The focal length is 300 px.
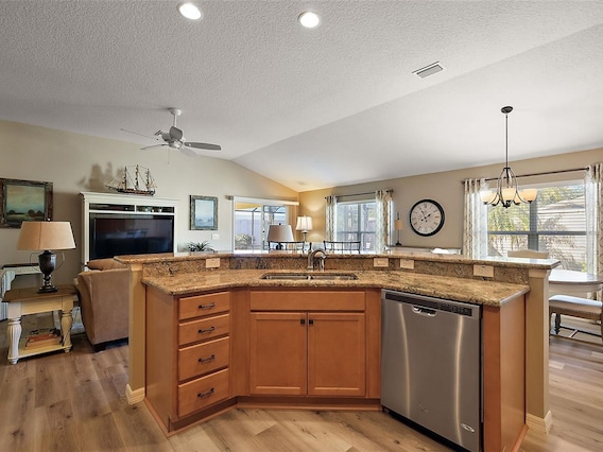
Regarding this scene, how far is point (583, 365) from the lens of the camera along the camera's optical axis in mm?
2748

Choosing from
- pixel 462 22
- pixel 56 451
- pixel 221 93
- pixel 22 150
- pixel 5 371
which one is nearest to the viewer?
pixel 56 451

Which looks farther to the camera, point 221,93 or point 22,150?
point 22,150

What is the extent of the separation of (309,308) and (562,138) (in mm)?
4222

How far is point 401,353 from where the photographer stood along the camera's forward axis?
1911mm

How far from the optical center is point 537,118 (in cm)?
358

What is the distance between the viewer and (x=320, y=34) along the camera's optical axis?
2.47 meters

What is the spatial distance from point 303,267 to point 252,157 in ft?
15.8

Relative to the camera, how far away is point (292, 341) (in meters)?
2.11

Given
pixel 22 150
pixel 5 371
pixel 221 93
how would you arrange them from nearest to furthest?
pixel 5 371
pixel 221 93
pixel 22 150

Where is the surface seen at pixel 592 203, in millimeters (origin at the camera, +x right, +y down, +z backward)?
(3936, -307, -3955)

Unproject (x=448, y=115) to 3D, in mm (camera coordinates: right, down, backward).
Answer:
(1911, -1437, -3868)

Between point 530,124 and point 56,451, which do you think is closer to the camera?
point 56,451

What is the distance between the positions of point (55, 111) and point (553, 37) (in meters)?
5.92

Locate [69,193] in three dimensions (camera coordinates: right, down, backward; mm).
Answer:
(-4008, -561, -5417)

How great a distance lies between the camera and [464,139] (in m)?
4.38

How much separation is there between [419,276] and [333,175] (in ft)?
16.0

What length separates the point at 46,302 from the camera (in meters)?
3.14

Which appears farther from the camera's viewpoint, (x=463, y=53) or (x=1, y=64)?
(x=1, y=64)

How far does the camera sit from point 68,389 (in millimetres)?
2466

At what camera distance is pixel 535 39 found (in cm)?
241

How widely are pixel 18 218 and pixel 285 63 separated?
196 inches

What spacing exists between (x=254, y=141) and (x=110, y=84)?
2597 millimetres
